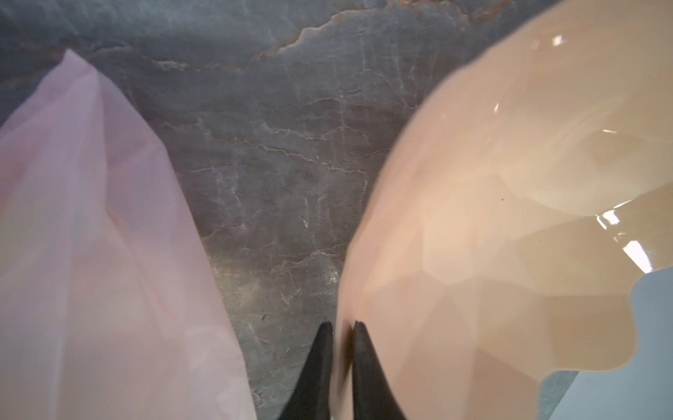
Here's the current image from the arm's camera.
Prompt: The spot at pixel (253, 46) vs the spot at pixel (487, 253), which is nearer the lens?
Response: The spot at pixel (253, 46).

Prompt: How far is the tan wavy-edged plate @ (510, 218) from me, looking through this camera, in cm?
Response: 15.6 cm.

Prompt: Depth estimate for the spot at pixel (266, 333), please. (in cm)
Response: 17.2 cm.

Prompt: The spot at pixel (509, 290) or the spot at pixel (372, 76): which one is nearer the camera?
Response: The spot at pixel (372, 76).

Prompt: The spot at pixel (266, 333) from the tan wavy-edged plate @ (510, 218), distance, in cm?
Response: 18.5 cm.

Prompt: Give the depth of the spot at pixel (175, 79) relative to the camera. (in cm)
Response: 10.7 cm.

Prompt: What's the distance from my viewpoint to the spot at pixel (272, 70), in cm?
Response: 11.3 cm.

